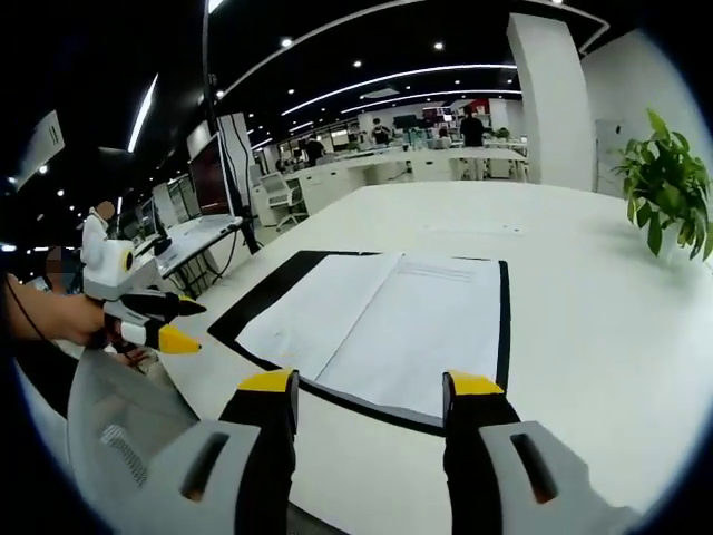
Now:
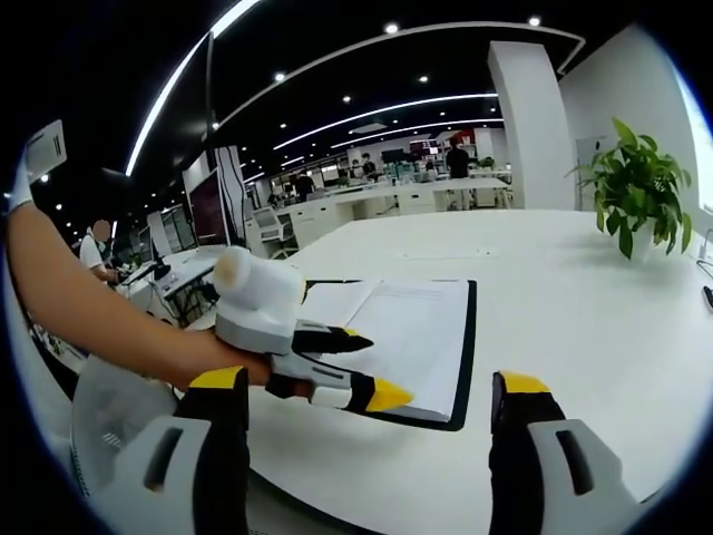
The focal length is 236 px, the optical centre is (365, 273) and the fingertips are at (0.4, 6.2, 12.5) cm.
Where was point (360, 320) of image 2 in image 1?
[383, 299]
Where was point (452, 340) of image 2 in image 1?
[488, 327]
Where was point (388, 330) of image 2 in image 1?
[416, 315]
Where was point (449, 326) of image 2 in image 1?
[483, 311]
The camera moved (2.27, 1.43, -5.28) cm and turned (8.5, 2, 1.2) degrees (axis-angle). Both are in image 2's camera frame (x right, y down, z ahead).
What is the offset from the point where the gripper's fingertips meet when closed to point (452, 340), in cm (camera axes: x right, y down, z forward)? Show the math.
In image 1: (488, 327)
Lens distortion: too large to triangulate
Depth by eye: about 29.2 cm
Right of the camera: about 11.7 cm
Down from the camera: about 9.0 cm
Offset = (right, down, depth) - fingertips = (11.7, 9.0, 29.2) - (0.4, 6.2, 12.5) = (11.3, 2.8, 16.7) cm
Between the fingers? no
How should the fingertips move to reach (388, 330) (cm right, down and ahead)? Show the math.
In image 1: (416, 315)
Lens distortion: small
Corrected for the turn = (416, 315) rotated by (-8.5, -2, -1.2) degrees = (410, 351)
Shift in x = 410 - 388 = 22 px
Pixels from centre = 410 - 365 = 45 px
Depth = (focal length * move right - pixels from centre * move ahead) / shift = (236 * 2.27 - 45 * (-5.28)) / 22 = (535.72 - (-237.6)) / 22 = 773.32 / 22 = 35.2 cm
Right of the camera: about 3.5 cm
Down from the camera: about 8.7 cm
Offset = (right, down, depth) - fingertips = (3.5, 8.7, 35.2) - (0.4, 6.2, 12.5) = (3.1, 2.5, 22.7) cm
Between the fingers? no
